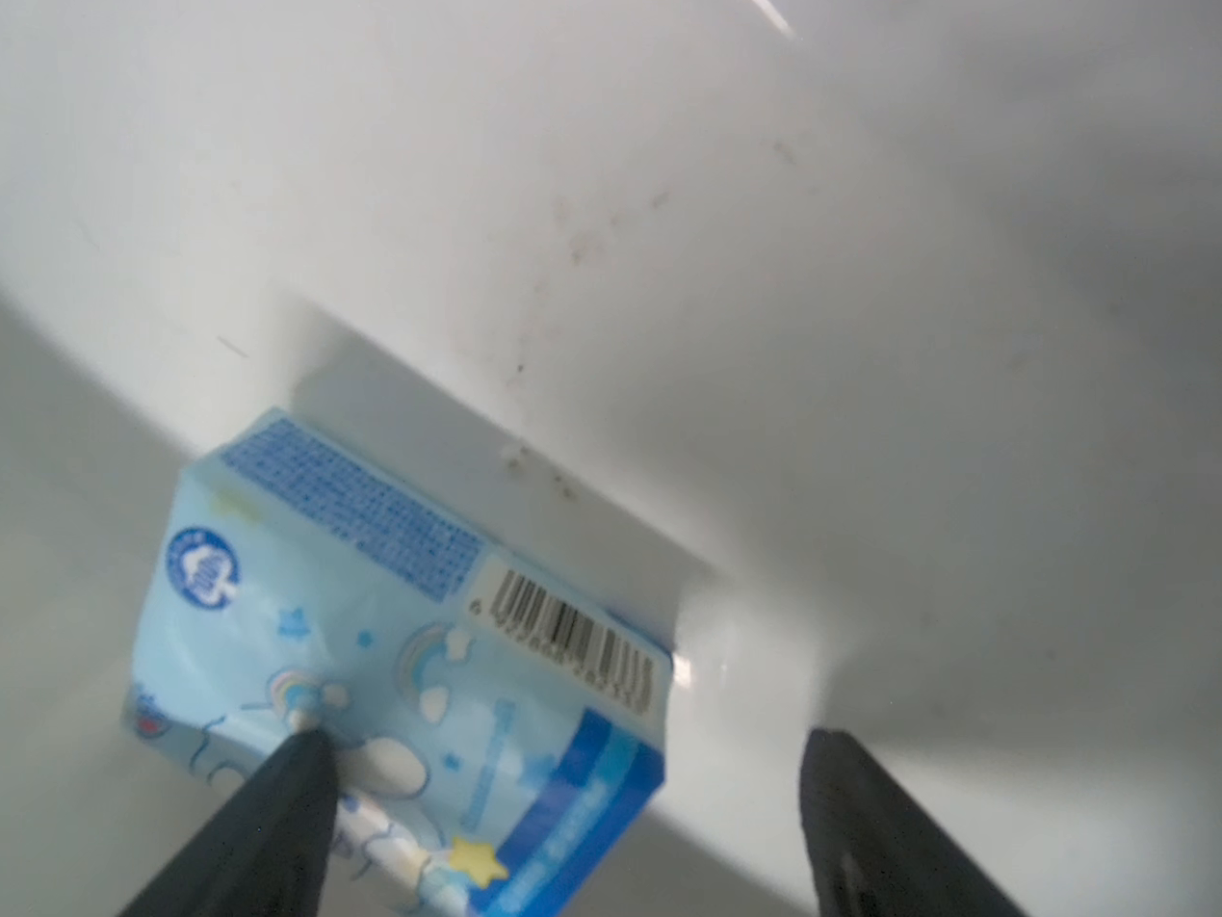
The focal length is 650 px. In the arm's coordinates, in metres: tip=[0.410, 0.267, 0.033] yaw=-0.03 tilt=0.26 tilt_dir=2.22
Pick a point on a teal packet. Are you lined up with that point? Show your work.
Teal packet: pixel (340, 614)
Going straight down, the gripper lands at: (568, 764)
Offset right in the image ≈ -0.029 m
Offset up in the image ≈ 0.026 m
Image right, in the arm's axes = (cos(yaw), sin(yaw)) = (cos(-0.03), sin(-0.03)) = (1.000, -0.030)
Image up, in the arm's axes = (-sin(yaw), cos(yaw)) = (0.030, 1.000)
Move = offset right × image right + offset up × image up = -0.029 × (1.000, -0.030) + 0.026 × (0.030, 1.000) = (-0.028, 0.027) m
Goal = tip + move = (0.410, 0.267) + (-0.028, 0.027) = (0.382, 0.294) m
Distance to move = √((-0.028)² + 0.027²) = 0.039 m
Lined up (within 0.02 m)? 0.039 ≥ 0.02, so no
